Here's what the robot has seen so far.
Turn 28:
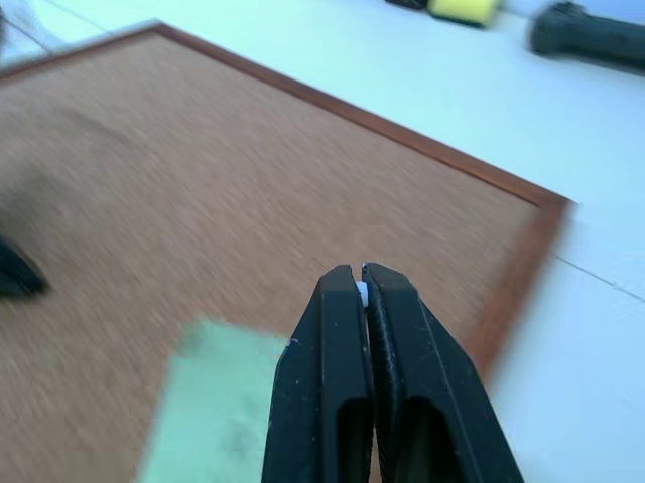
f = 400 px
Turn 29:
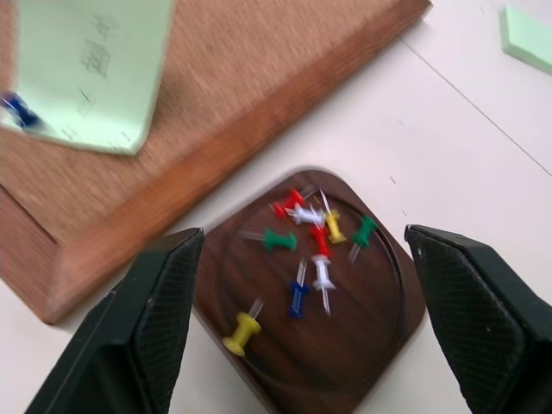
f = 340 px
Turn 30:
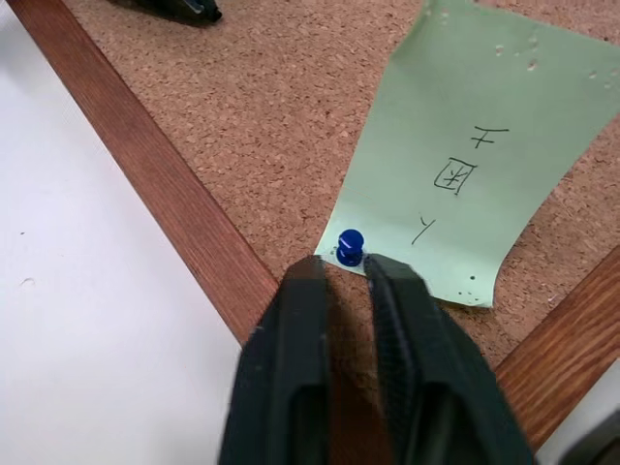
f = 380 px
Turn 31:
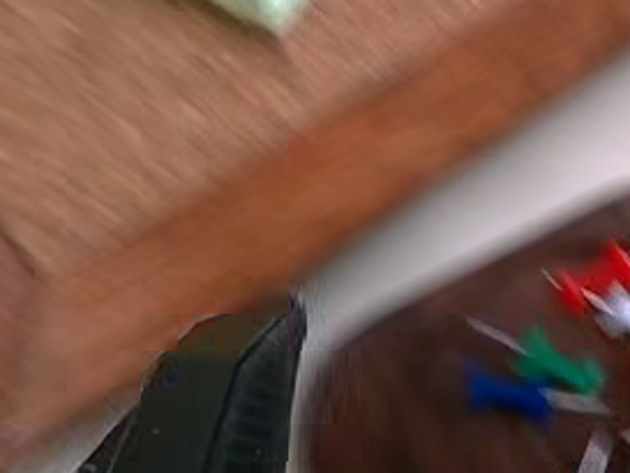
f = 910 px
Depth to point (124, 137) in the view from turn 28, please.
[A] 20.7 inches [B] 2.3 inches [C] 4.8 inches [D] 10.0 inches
[D]
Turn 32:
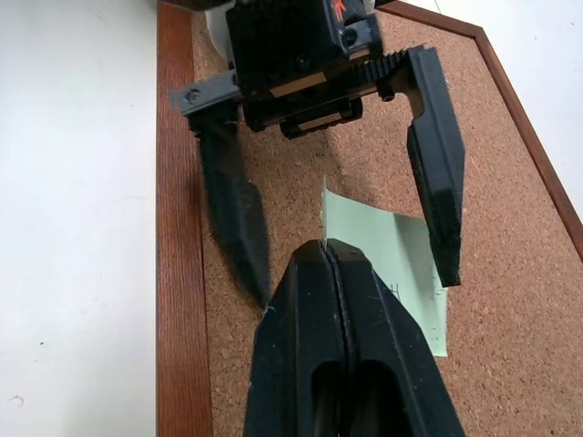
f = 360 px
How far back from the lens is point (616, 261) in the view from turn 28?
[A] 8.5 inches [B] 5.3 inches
[A]
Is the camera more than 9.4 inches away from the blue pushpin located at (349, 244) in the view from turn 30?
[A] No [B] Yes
[A]
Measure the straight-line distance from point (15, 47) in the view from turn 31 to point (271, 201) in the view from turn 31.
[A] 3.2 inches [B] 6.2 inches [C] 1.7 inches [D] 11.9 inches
[C]
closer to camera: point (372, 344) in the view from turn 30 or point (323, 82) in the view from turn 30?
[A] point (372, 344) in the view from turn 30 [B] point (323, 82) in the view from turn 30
[A]
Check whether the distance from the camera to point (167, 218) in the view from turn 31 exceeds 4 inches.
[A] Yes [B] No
[A]
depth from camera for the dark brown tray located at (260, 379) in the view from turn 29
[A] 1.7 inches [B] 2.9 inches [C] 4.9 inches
[C]
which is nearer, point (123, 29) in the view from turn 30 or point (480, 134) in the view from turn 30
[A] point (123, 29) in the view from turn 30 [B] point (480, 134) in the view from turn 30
[B]
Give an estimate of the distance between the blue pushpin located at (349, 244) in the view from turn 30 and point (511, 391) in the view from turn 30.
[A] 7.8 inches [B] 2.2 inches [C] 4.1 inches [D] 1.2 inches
[B]
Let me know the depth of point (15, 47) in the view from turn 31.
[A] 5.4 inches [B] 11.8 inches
[A]
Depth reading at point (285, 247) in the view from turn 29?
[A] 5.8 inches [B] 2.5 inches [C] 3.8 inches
[A]
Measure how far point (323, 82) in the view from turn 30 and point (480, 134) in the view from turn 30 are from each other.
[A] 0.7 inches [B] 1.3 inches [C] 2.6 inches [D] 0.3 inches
[C]
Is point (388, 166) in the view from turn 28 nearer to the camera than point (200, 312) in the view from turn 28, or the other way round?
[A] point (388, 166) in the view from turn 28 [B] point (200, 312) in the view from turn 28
[B]
